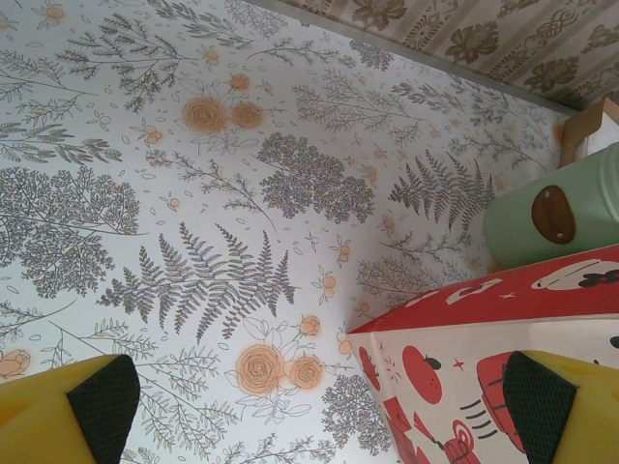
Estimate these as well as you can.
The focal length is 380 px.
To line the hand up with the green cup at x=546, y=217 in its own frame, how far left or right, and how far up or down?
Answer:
226 millimeters right, then 75 millimeters down
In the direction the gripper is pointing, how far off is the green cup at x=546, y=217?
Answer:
approx. 267 millimeters
